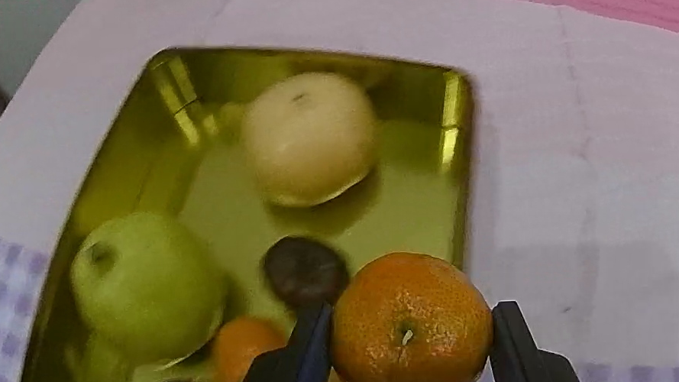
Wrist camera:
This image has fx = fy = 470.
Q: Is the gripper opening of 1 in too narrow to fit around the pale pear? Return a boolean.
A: True
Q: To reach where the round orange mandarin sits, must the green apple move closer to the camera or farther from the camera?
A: closer
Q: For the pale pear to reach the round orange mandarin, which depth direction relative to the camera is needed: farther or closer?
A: closer
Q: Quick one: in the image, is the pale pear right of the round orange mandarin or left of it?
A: left
